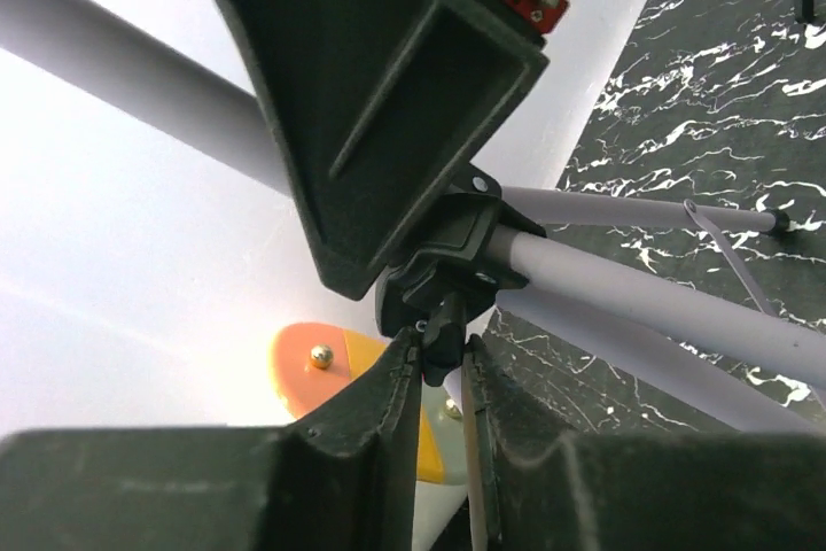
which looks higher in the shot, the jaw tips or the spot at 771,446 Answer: The jaw tips.
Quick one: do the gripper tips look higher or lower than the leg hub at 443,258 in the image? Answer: Lower.
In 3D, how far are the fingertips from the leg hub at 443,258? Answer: Roughly 1.3 inches.
